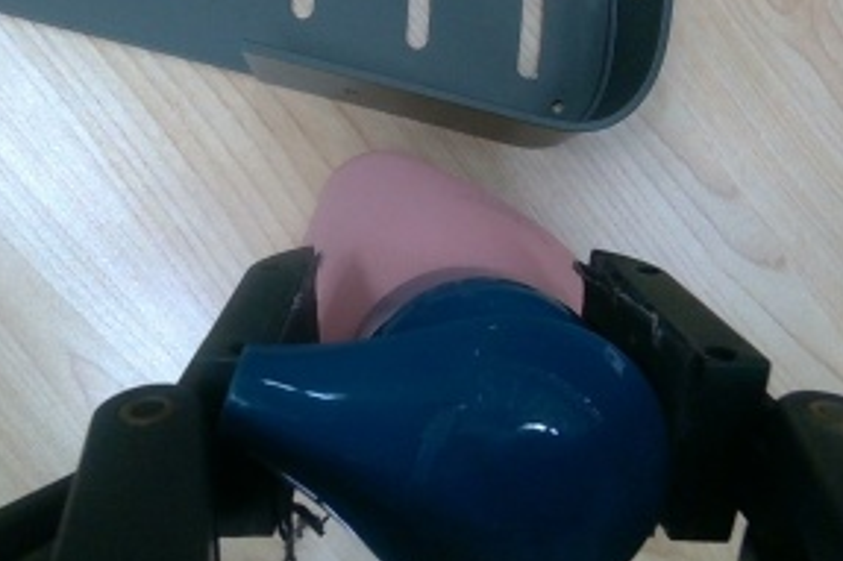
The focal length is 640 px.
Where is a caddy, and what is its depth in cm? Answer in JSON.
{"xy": [353, 10], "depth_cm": 22.0}
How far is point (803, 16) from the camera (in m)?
0.234
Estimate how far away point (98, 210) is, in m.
0.218
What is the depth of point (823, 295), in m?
0.244
